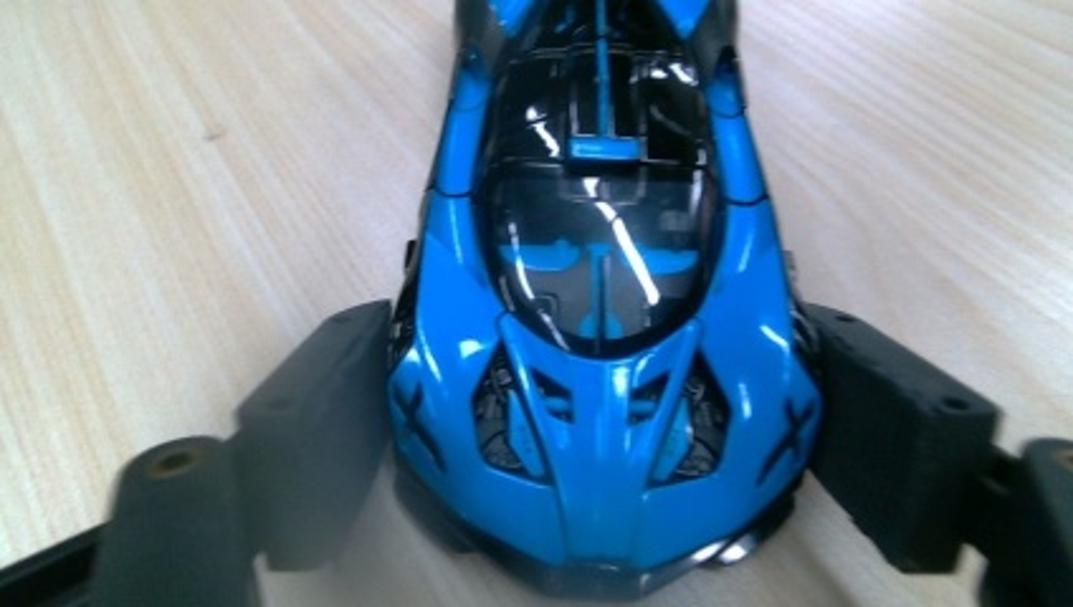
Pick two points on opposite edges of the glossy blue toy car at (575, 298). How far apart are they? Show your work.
Real size ≈ 5.7 cm
Edge pixels: (401, 298), (793, 298)
Size in the image = 793 − 401 = 392 px
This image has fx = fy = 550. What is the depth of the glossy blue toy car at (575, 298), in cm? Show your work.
Depth = focal length × real size / size in the image = 550 × 5.7 / 392 = 8.0 cm
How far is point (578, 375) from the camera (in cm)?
7.4
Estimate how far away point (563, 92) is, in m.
0.088
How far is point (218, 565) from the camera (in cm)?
4.5
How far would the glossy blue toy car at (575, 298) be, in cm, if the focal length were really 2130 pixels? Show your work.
Depth = focal length × real size / size in the image = 2130 × 5.7 / 392 = 31.0 cm
